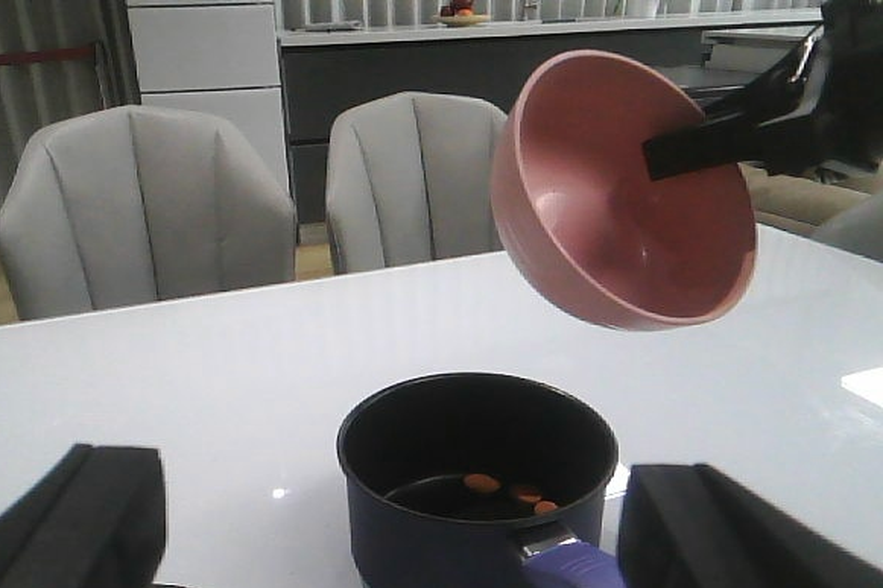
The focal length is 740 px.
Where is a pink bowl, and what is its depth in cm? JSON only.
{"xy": [628, 251], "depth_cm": 37.1}
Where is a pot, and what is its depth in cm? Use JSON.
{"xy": [459, 558], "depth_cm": 39.3}
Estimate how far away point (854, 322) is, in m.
0.800
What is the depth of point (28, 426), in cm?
65.2
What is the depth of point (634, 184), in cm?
37.2
